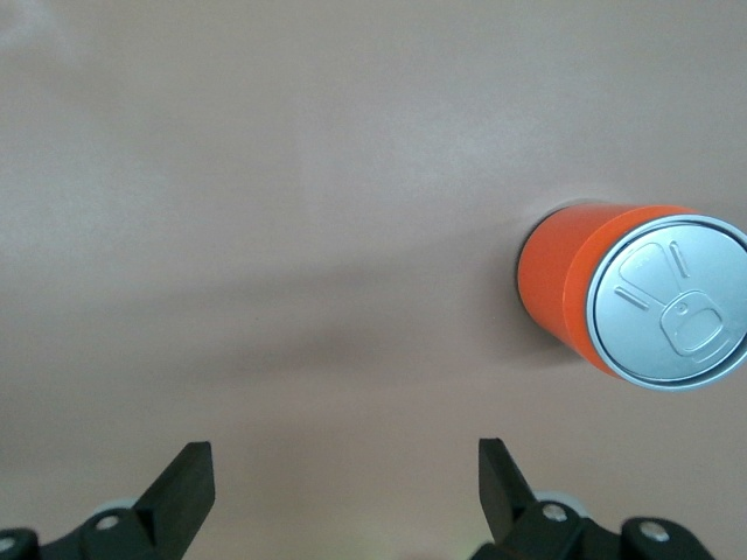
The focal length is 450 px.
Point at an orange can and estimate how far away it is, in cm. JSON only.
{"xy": [639, 286], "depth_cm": 40.6}
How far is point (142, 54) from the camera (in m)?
0.58
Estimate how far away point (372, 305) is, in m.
0.62
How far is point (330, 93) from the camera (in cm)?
58.0
